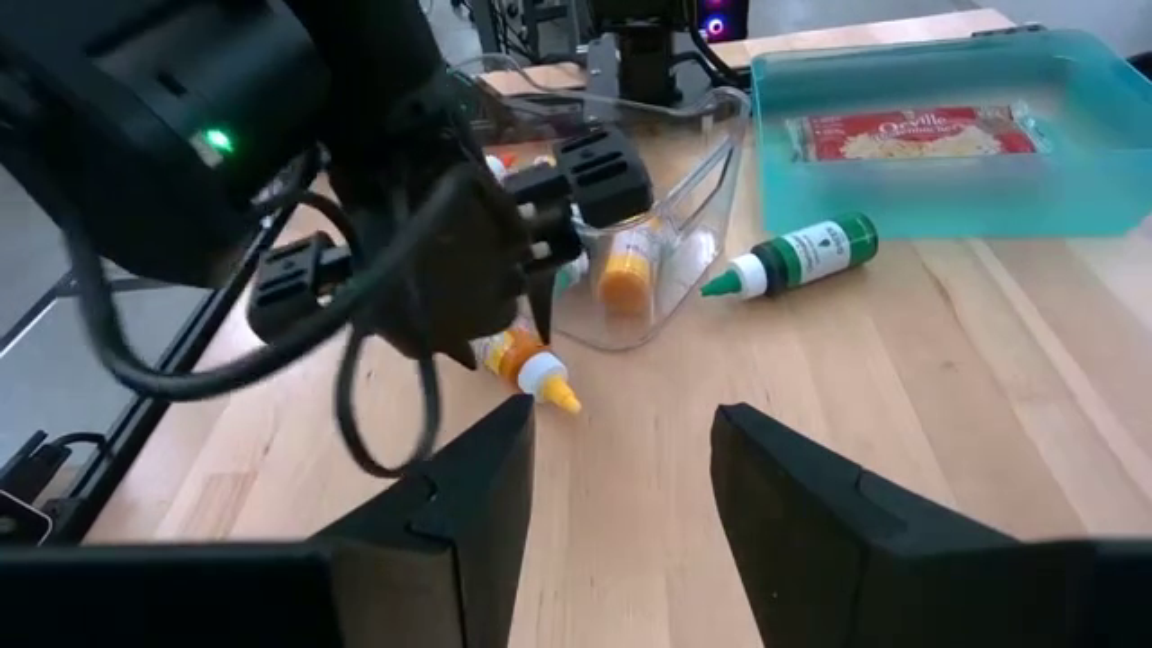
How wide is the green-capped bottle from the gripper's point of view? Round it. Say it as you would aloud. Three centimetres.
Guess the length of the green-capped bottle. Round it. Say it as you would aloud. Twelve centimetres.
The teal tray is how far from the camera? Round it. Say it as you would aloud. Thirty-six centimetres.
